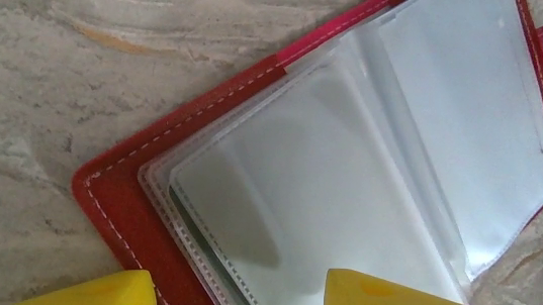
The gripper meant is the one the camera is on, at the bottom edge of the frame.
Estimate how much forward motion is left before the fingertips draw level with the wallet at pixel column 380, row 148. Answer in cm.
3.4 centimetres.
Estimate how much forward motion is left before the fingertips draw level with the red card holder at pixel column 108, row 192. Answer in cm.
0.6 centimetres.
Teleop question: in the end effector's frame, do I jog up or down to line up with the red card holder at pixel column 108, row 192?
Up.
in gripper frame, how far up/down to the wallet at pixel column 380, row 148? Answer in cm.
Up: 2.0 centimetres.
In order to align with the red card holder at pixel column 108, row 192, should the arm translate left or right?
Left.
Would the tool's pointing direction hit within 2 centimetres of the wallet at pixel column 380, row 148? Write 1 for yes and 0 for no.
0
